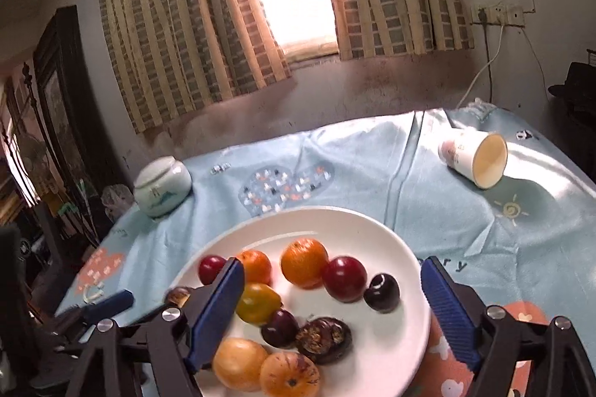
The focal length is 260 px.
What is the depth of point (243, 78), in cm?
85.1
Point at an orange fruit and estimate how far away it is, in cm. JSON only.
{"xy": [303, 259], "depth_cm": 22.5}
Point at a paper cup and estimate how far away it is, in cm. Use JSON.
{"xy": [477, 154], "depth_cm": 27.0}
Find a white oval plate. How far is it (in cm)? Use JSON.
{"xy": [360, 387], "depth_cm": 14.7}
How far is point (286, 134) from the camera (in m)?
1.081
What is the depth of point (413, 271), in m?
0.198
